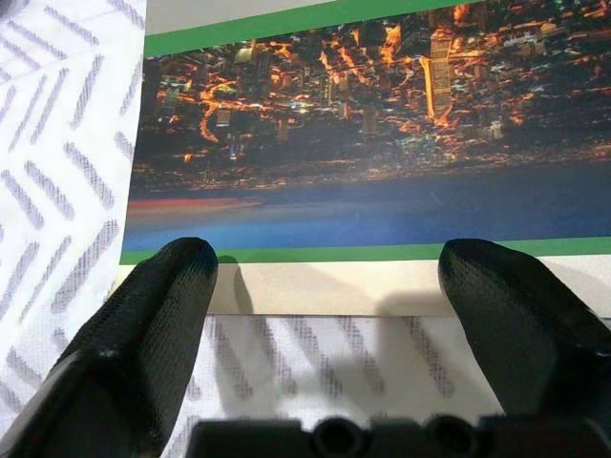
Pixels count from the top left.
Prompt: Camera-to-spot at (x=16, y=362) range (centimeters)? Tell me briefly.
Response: About 13.6 centimetres from the camera.

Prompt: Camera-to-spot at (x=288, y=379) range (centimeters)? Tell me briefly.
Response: About 11.3 centimetres from the camera.

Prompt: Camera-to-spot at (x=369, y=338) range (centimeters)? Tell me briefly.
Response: About 10.9 centimetres from the camera.

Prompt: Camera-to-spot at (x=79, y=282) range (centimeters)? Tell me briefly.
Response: About 13.4 centimetres from the camera.

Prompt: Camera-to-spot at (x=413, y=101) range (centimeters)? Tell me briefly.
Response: About 11.9 centimetres from the camera.

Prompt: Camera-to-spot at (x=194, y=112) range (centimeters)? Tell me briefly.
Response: About 13.8 centimetres from the camera.

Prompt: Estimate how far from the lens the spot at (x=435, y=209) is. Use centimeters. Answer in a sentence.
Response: It's roughly 11.1 centimetres from the lens.

